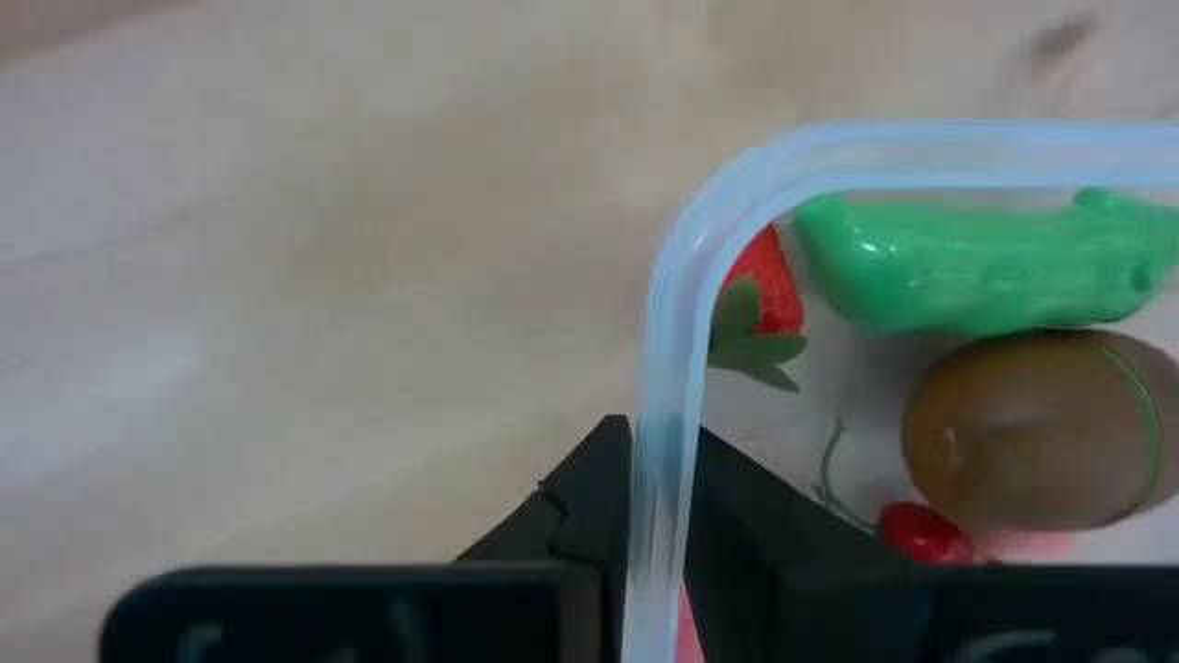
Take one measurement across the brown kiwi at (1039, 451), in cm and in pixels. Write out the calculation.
Physical size ≈ 4.6 cm
Edges: (1039, 332), (1039, 531)
Apparent size = 531 − 332 = 199 px
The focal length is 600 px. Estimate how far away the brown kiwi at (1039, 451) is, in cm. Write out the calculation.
Depth = focal length × physical size ÷ apparent size = 600 × 4.6 ÷ 199 = 13.9 cm
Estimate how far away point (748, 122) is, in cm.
13.7
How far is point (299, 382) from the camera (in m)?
0.14
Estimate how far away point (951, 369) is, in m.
0.14
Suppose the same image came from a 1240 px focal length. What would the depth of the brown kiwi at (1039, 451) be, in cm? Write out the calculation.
Depth = focal length × physical size ÷ apparent size = 1240 × 4.6 ÷ 199 = 28.7 cm
